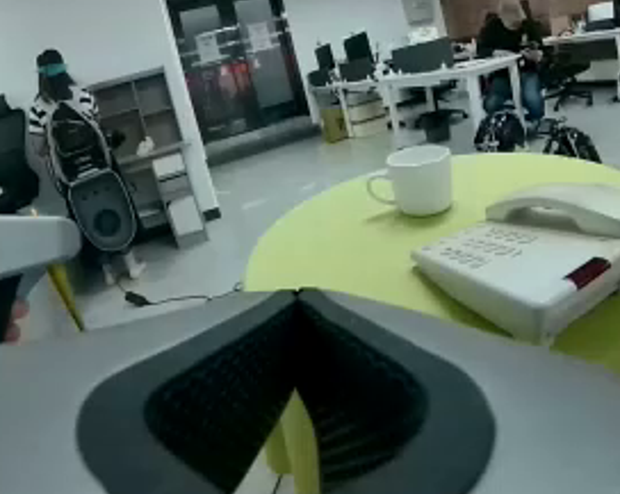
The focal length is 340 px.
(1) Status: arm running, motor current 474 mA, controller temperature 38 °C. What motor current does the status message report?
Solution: 474 mA
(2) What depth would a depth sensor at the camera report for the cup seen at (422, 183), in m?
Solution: 0.48 m
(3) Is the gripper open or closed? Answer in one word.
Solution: Closed
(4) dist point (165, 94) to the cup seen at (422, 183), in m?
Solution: 2.25 m
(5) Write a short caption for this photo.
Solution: A white mug and a telephone sit on a yellow-green table in an office.
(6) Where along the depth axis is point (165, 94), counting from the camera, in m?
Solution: 2.14 m
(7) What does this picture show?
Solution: A gripper in an office points toward a round yellow-green table holding a white mug and a desk phone, with people and desks in the background.
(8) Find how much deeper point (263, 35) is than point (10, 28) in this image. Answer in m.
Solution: 2.42 m
